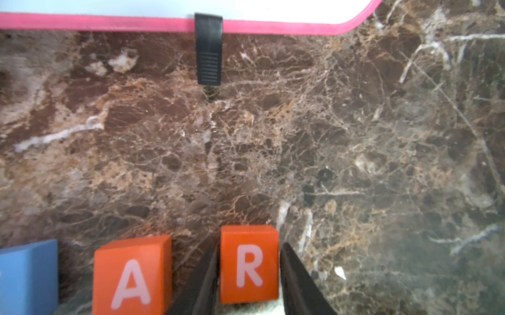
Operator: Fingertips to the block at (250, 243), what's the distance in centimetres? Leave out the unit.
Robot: 1.2
